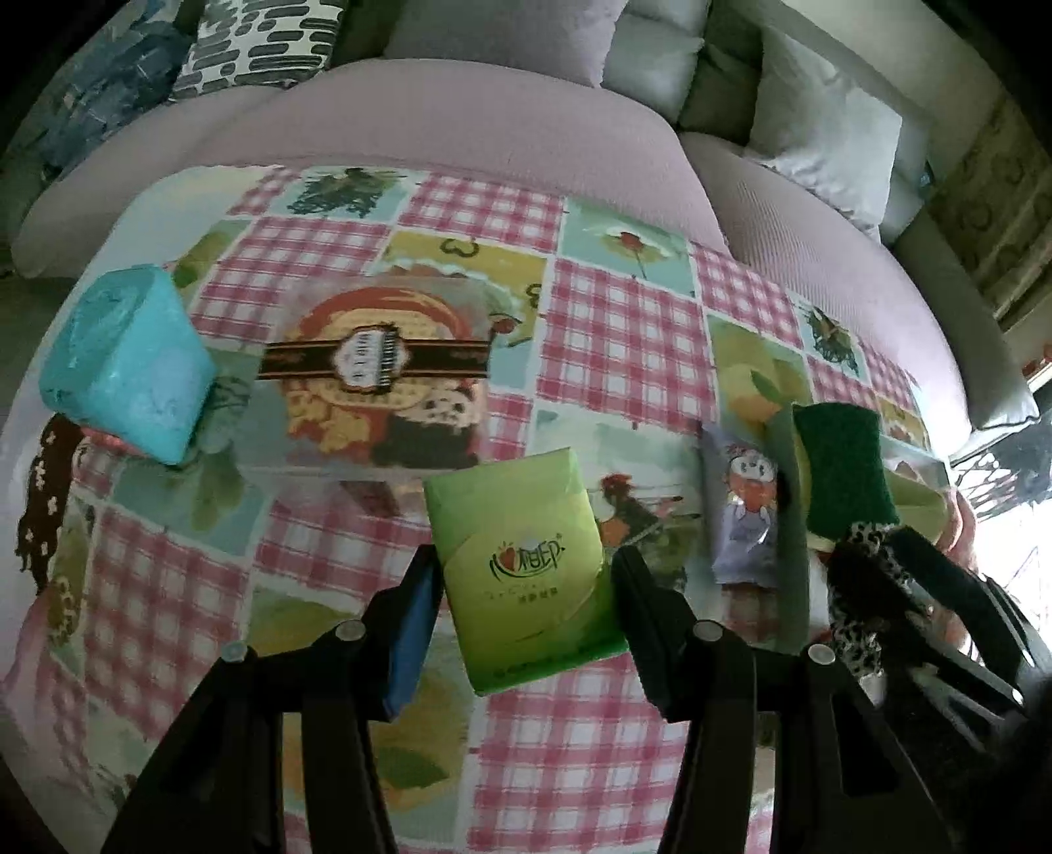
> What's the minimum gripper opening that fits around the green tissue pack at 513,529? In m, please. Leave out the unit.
0.043
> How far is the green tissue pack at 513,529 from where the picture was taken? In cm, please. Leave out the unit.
10.7
